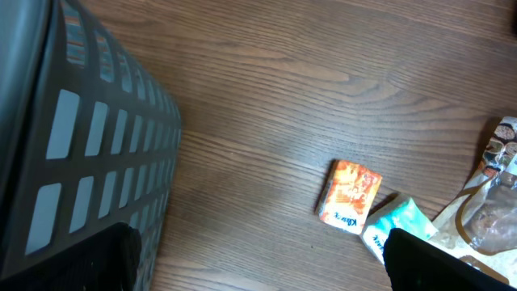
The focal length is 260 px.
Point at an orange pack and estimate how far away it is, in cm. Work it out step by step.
Location: (354, 182)
Edges: (336, 226), (360, 164)
Span in the image = √((360 − 336)² + (226 − 164)²) = 66 px
Actual span ≈ 7.7 cm
Depth = focal length × actual span ÷ span in the image = 260 × 7.7 ÷ 66 = 30.3 cm
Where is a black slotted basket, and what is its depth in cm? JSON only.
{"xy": [89, 153], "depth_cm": 12.0}
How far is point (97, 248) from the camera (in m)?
0.076
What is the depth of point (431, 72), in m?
0.330
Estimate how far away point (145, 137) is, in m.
0.194
